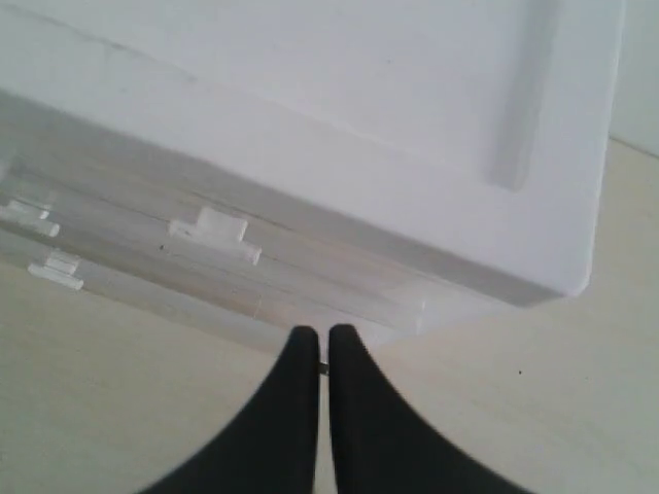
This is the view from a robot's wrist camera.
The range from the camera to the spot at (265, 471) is 2.5 in.
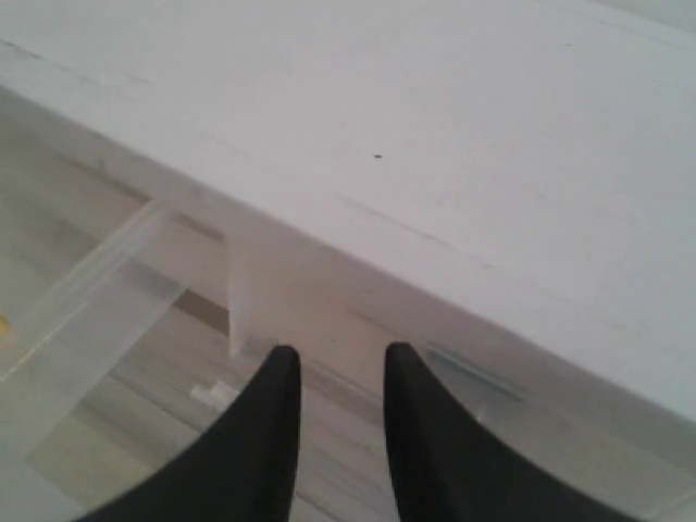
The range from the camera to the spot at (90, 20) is 8.2 in.
